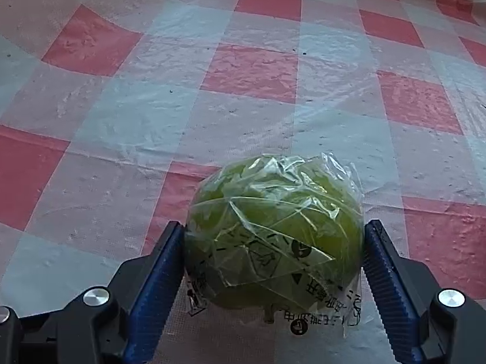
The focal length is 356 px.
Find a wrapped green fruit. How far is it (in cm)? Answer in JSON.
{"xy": [272, 236], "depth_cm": 9.0}
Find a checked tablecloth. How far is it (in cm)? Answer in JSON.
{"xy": [170, 58], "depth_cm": 22.6}
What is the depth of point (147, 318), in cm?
7.3
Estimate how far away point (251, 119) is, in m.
0.194
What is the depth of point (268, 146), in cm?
18.2
